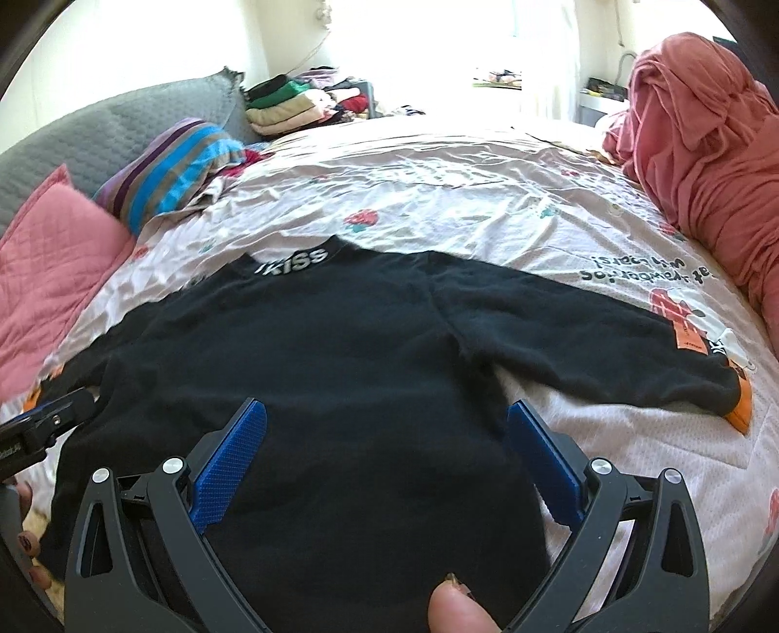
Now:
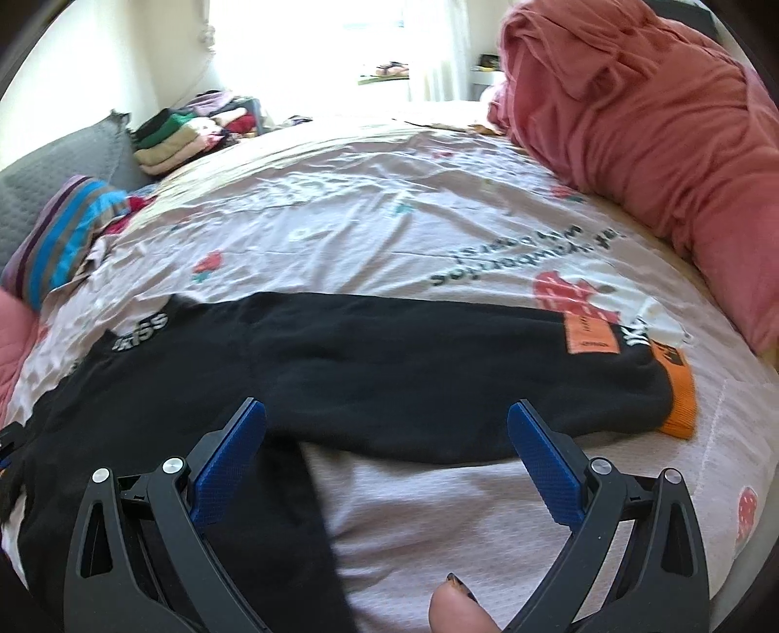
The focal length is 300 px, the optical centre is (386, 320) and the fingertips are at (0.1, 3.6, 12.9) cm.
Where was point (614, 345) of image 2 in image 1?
[705, 349]
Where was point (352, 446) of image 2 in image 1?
[539, 378]
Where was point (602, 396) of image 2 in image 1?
[696, 379]
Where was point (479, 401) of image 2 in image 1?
[623, 364]
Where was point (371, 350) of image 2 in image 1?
[544, 314]
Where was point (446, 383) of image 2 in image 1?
[601, 348]
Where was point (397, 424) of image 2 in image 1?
[570, 369]
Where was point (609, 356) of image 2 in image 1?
[702, 355]
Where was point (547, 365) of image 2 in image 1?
[664, 351]
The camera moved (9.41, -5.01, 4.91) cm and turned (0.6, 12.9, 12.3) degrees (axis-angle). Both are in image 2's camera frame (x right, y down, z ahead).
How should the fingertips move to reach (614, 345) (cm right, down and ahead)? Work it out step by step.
Same point in image 1: (705, 349)
Lens distortion: too large to triangulate
Depth ≈ 17.6 cm
Right of the camera ≈ 17.1 cm
Down from the camera ≈ 1.9 cm
From the fingertips = (right, down, depth) − fingertips = (17.1, 1.9, 17.6) − (0.1, 3.6, 12.9) = (17.0, -1.7, 4.7) cm
Would closing now pinch that exact spot? no
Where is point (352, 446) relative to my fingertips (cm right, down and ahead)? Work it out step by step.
Same point in image 1: (539, 378)
Lens distortion: too large to triangulate
Depth ≈ 16.0 cm
Right of the camera ≈ -2.0 cm
Down from the camera ≈ 7.3 cm
From the fingertips = (right, down, depth) − fingertips = (-2.0, 7.3, 16.0) − (0.1, 3.6, 12.9) = (-2.1, 3.7, 3.1) cm
Would closing now pinch that exact spot? no
